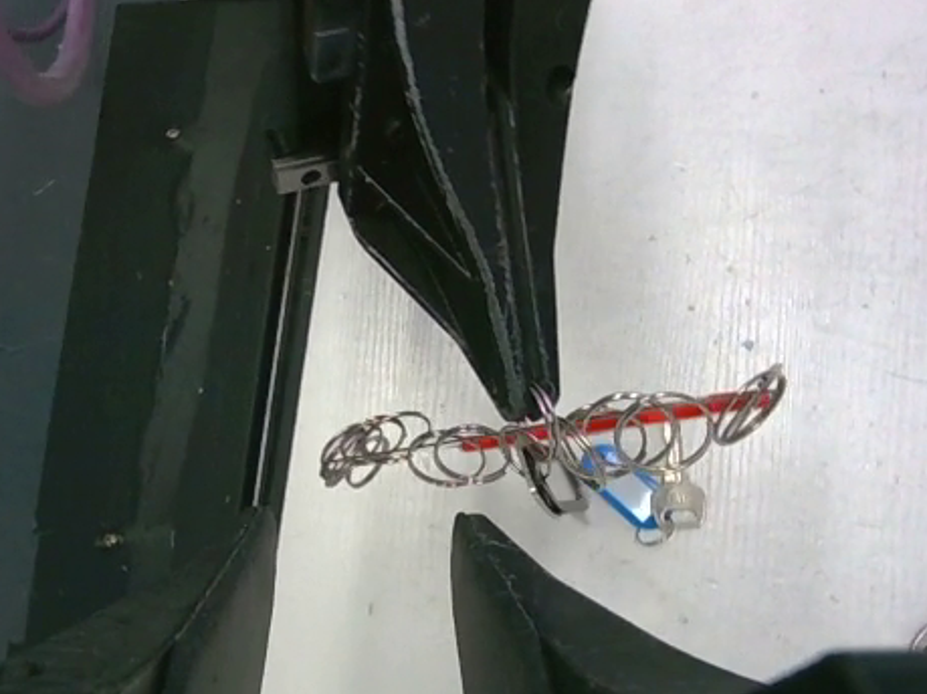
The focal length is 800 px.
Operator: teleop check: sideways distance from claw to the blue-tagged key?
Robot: Right 12.3 cm
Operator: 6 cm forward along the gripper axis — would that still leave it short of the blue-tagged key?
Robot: Yes
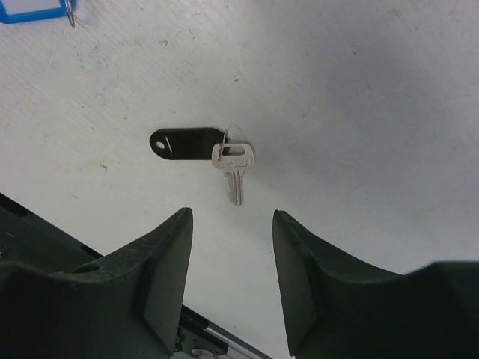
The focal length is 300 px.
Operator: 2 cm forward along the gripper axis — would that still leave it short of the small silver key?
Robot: Yes
